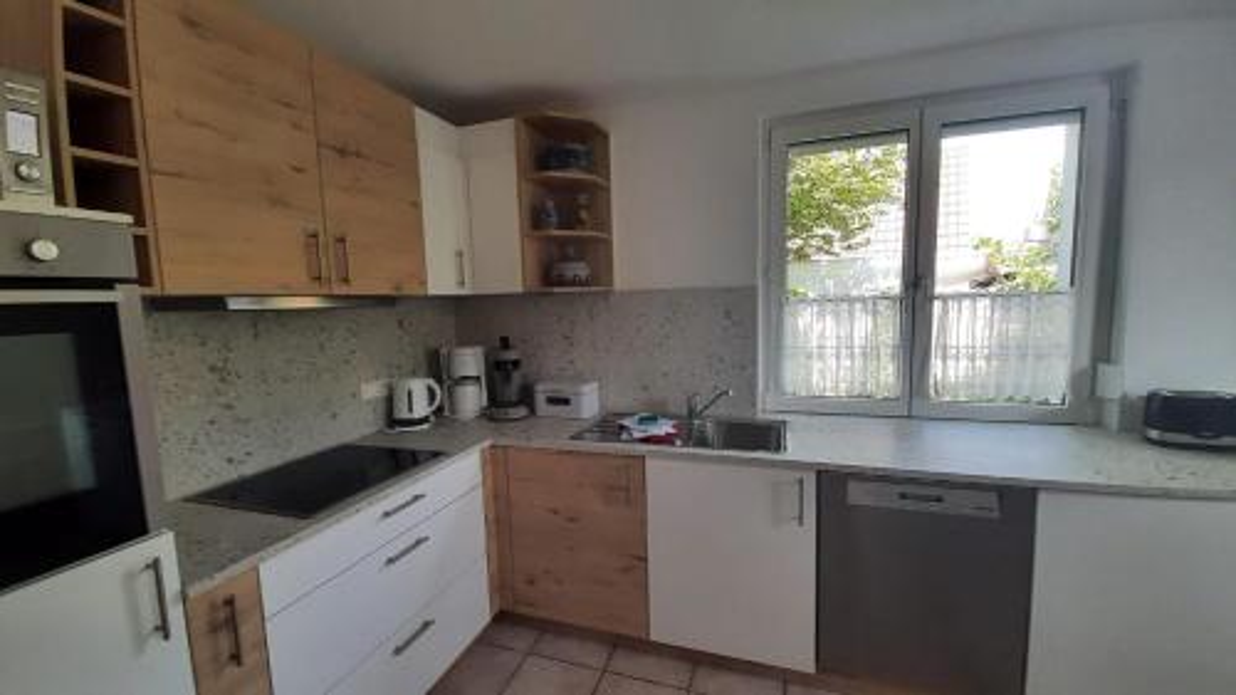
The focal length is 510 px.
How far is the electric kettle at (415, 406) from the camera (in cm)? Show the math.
Endpoints: (414, 376), (414, 429)
Physical size ≈ 21.7 cm
Apparent size = 429 − 376 = 53 px
Depth = focal length × physical size ÷ apparent size = 510 × 21.7 ÷ 53 = 208.8 cm
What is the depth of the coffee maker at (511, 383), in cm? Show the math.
Endpoints: (508, 336), (507, 420)
Physical size ≈ 37.0 cm
Apparent size = √((508 − 507)² + (420 − 336)²) = 84 px
Depth = focal length × physical size ÷ apparent size = 510 × 37.0 ÷ 84 = 224.6 cm
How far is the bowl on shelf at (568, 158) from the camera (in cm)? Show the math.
Endpoints: (535, 156), (592, 156)
Physical size ≈ 23.1 cm
Apparent size = 592 − 535 = 57 px
Depth = focal length × physical size ÷ apparent size = 510 × 23.1 ÷ 57 = 206.7 cm
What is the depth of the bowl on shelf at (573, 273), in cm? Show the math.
Endpoints: (548, 273), (592, 273)
Physical size ≈ 18.6 cm
Apparent size = 592 − 548 = 44 px
Depth = focal length × physical size ÷ apparent size = 510 × 18.6 ÷ 44 = 215.6 cm
